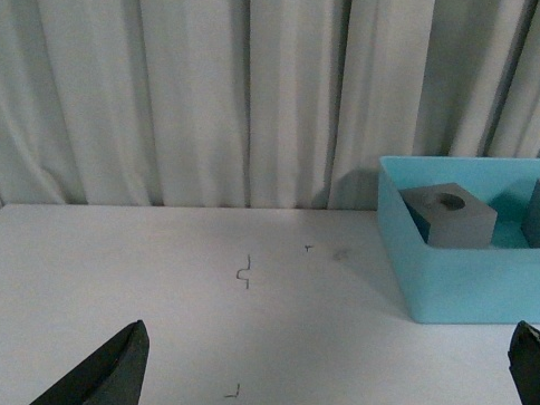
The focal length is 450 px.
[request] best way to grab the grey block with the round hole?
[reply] Come in from above and close the fingers on two opposite sides, keeping clear of the bin wall.
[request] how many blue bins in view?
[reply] There is one blue bin.
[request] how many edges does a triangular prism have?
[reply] A triangular prism has nine edges.
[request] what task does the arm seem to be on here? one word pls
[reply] Picking
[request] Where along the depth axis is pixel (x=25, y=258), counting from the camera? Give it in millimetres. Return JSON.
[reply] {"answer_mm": 578}
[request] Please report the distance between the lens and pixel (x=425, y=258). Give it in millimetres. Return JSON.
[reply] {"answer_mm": 427}
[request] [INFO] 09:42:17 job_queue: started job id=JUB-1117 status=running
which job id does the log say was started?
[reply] The log says job JUB-1117 was started.
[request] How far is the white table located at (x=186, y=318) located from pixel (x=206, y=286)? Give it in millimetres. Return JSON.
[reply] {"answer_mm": 58}
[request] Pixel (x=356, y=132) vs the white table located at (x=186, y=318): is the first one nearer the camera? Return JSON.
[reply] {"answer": false}
